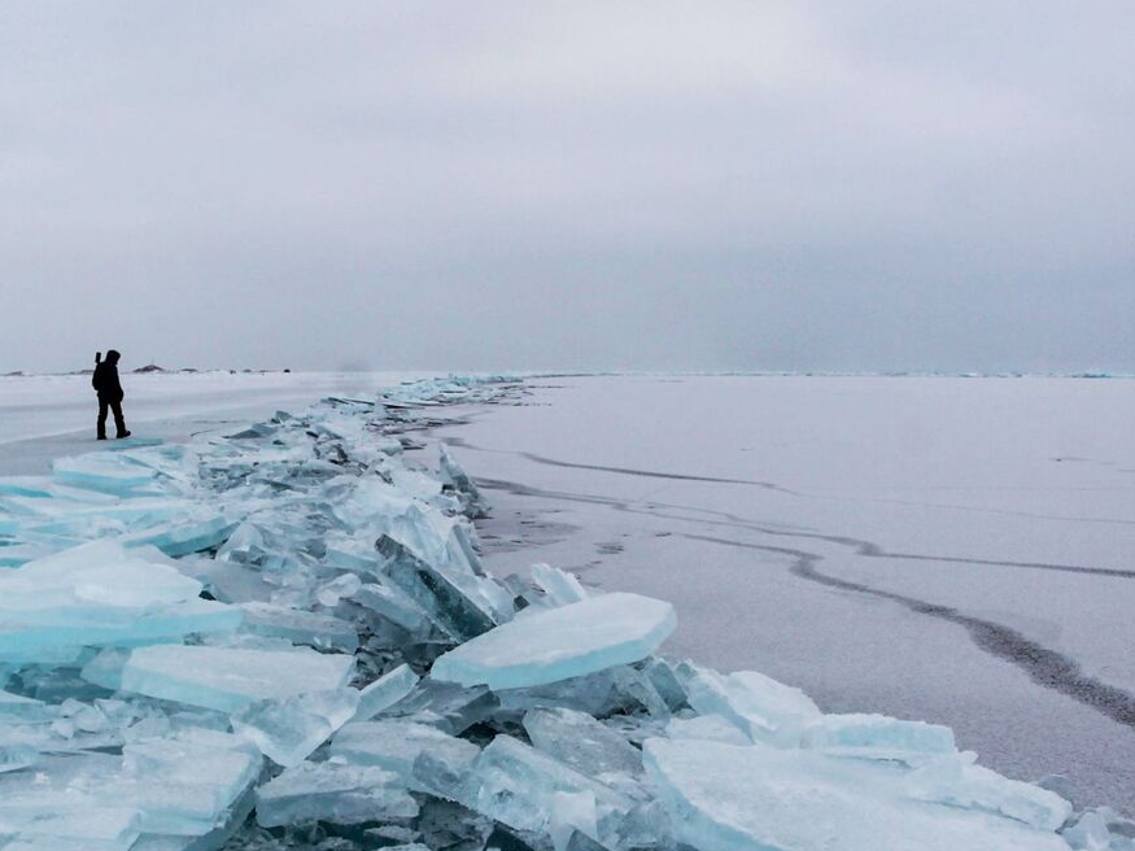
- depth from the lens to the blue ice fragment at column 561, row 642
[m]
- 4.62 metres
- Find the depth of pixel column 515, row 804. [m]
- 3.47 metres
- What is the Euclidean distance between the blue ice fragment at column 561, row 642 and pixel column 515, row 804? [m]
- 1.21 metres
